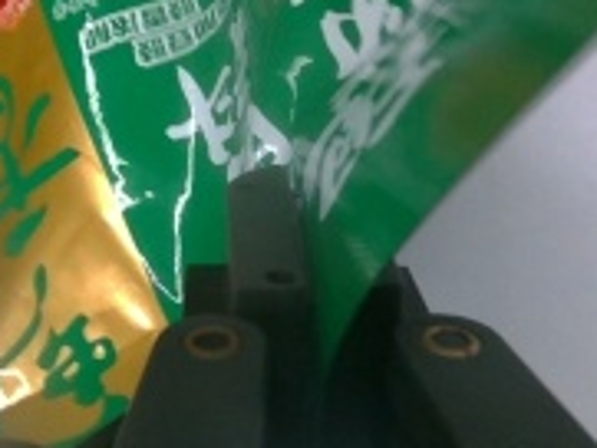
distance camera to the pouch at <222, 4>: 6 inches
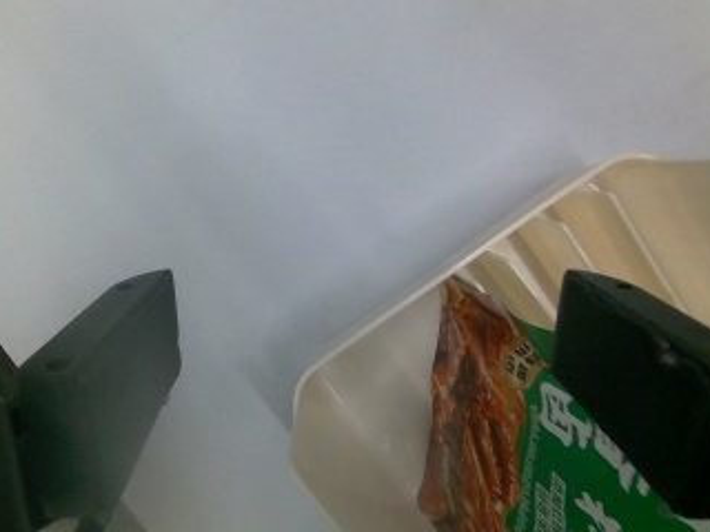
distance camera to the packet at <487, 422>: 9 inches
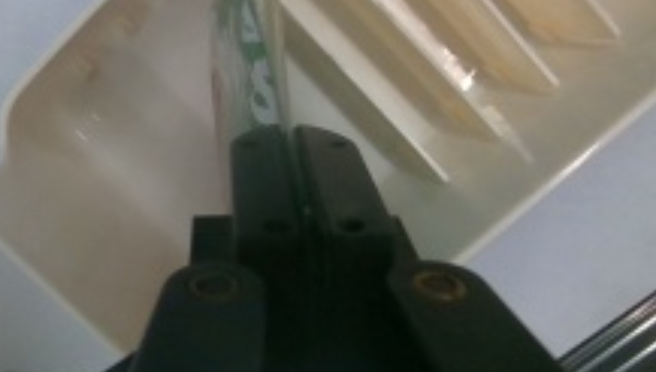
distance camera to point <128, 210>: 11 inches
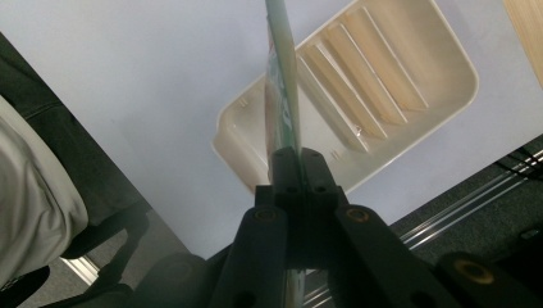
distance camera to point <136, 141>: 14 inches
